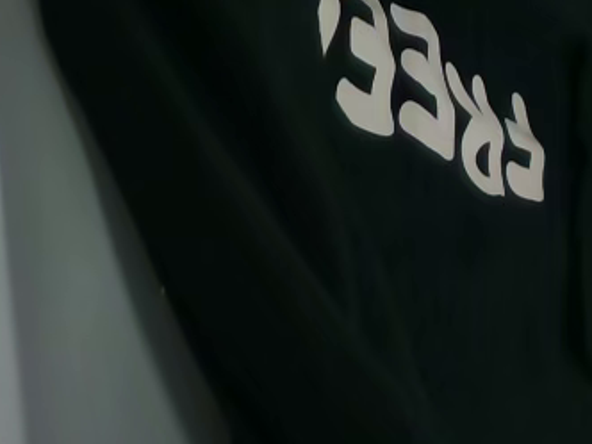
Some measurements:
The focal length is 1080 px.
How far away from the viewer does the spot at 77,316 sit (inches)? about 8.8 inches
how much further is the spot at 312,2 than the spot at 116,188 from the cam
Use inches. about 2.9 inches
What's the depth of the shirt near 409,314 in this frame (inches)? about 12.8 inches
From the camera's point of view, is the spot at 66,82 or the spot at 430,47 farther away? the spot at 430,47
